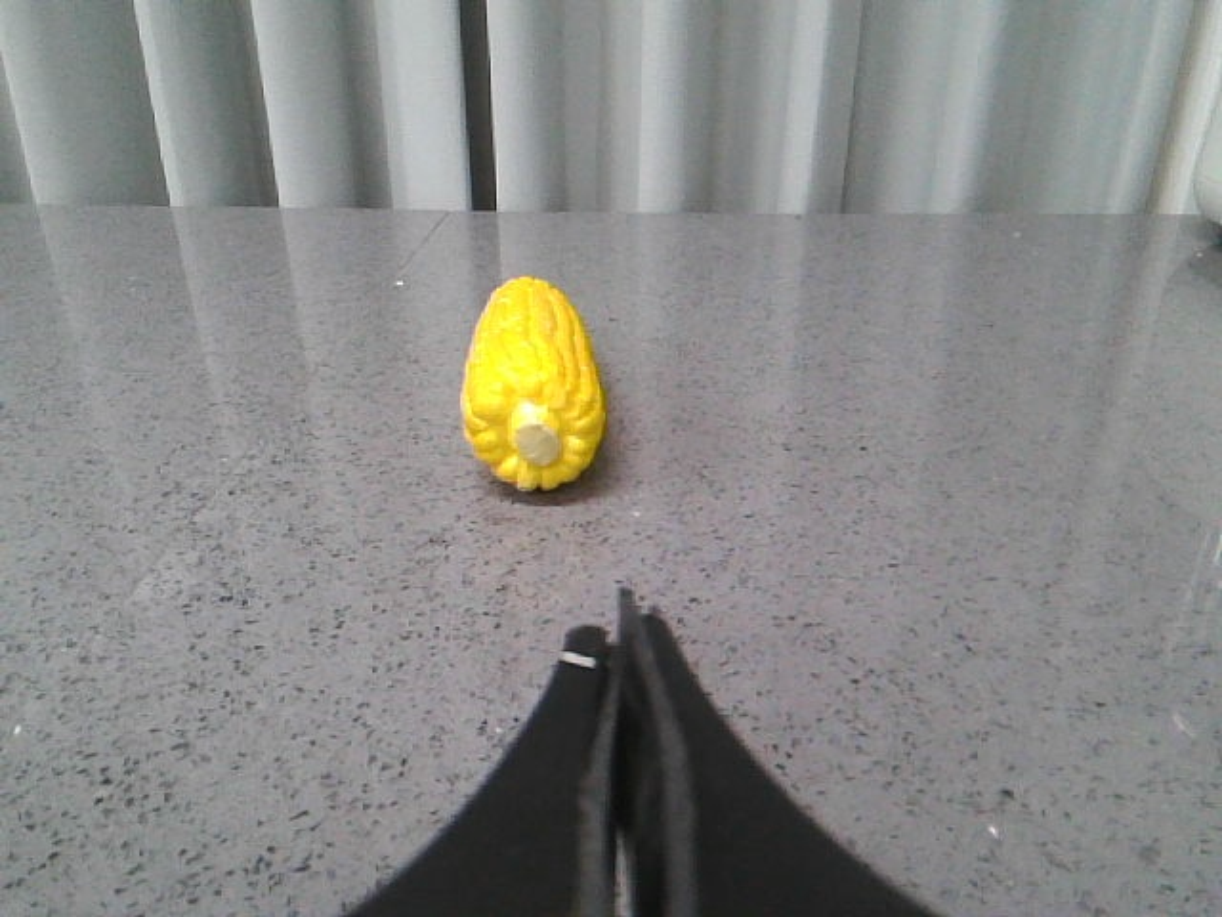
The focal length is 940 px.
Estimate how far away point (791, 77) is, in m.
0.680
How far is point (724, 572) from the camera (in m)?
0.286
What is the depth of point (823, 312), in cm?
51.5
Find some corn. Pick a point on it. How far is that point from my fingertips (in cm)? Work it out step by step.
Where the fingertips would meet: pixel (629, 694), depth ≈ 11.7 cm
Corn: pixel (531, 383), depth ≈ 31.0 cm
Ahead = object depth − fingertip depth = 31.0 − 11.7 = 19.3 cm
Right of the fingertips ≈ -2.7 cm
Down from the fingertips ≈ -5.0 cm
Straight-line distance = √(ahead² + right² + down²) = √(19.3² + (-2.7)² + (-5.0)²) = 20.1 cm
